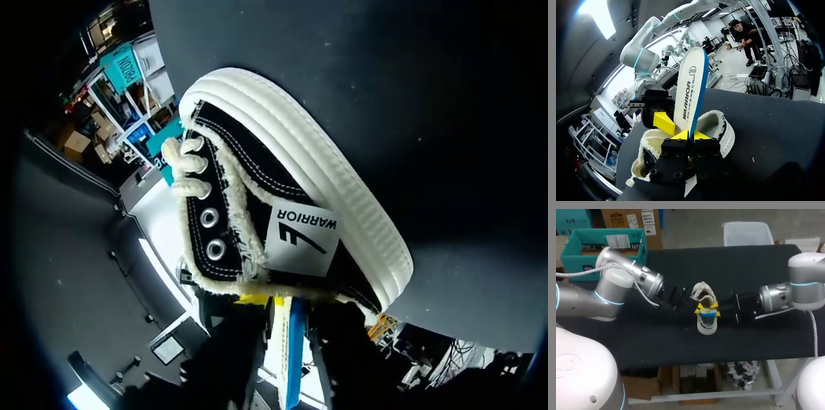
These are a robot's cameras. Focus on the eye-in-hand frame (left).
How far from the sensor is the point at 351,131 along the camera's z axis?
3.09 inches

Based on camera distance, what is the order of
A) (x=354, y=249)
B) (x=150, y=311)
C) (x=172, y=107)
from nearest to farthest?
(x=354, y=249) → (x=172, y=107) → (x=150, y=311)

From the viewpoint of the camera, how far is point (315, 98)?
0.08 metres

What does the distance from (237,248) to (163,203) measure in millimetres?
3696

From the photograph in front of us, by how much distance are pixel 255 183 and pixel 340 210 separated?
0.05 metres

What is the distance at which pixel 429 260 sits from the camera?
3.30 inches

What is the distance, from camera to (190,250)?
0.287 feet

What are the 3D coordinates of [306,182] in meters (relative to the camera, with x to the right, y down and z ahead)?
(0.011, -0.018, 0.090)

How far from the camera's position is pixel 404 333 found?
0.80 m

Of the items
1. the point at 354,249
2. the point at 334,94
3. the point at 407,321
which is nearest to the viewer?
the point at 334,94

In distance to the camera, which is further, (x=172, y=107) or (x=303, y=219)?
(x=172, y=107)

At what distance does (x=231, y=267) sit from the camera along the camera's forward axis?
8.8 centimetres

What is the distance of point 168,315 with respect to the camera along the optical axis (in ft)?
7.88

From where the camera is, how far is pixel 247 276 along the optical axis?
3.36 inches

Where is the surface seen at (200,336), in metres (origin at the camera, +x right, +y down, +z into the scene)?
(-1.521, 2.146, 2.439)

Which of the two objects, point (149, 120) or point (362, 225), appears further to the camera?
point (149, 120)

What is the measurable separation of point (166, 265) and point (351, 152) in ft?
12.05

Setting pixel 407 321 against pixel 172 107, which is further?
pixel 172 107

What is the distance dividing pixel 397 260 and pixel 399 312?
0.13 metres

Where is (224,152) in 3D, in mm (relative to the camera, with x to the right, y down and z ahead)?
(-35, -38, 95)

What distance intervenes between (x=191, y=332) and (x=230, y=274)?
137.02 inches

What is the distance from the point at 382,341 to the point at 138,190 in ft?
18.35

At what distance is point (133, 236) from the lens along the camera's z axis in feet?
8.70
